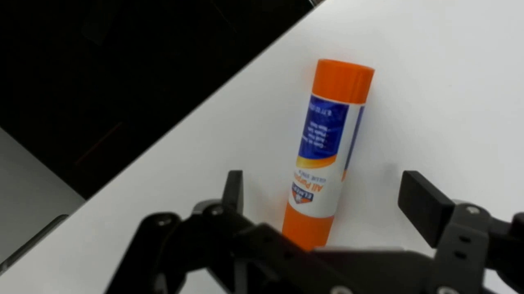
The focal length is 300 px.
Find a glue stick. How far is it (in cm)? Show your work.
Position in the image: (324, 134)
Opposite edges: (299, 147), (349, 161)
Size in pixels = sqrt((349 - 299)**2 + (161 - 147)**2) = 52 px
Real size ~ 2.4 cm
Depth = focal length * real size / size in pixels = 300 * 2.4 / 52 = 13.8 cm
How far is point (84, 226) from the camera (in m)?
0.19
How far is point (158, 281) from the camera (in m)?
0.08
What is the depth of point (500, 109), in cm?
15.4
